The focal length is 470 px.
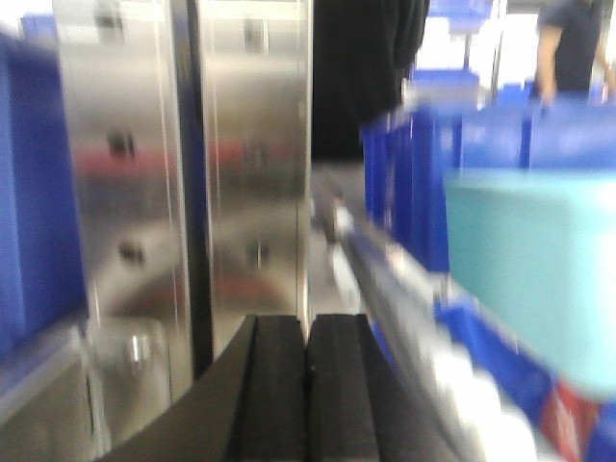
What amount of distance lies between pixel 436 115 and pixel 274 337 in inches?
16.36

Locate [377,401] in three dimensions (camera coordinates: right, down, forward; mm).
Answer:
(14, 32, 80)

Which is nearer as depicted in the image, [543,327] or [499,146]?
[543,327]

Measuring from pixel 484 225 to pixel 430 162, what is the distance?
0.333 ft

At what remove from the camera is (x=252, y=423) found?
0.255ft

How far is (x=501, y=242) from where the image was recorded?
0.364 meters

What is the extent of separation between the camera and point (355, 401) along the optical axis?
0.262 feet

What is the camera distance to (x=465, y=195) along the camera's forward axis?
44.2cm

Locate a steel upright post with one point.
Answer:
[182,164]

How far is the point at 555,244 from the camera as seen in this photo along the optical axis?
282mm

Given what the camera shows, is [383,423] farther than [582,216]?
No

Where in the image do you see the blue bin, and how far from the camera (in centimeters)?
(534, 275), 31.1 centimeters

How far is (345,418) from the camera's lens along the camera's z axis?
0.076m

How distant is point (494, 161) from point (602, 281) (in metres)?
0.258

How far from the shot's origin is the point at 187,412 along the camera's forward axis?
78 millimetres

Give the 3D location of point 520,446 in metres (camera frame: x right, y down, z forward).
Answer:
(0.113, 0.120, 0.242)

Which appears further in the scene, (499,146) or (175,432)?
(499,146)

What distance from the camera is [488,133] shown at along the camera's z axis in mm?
484

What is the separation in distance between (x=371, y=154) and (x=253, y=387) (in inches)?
26.51
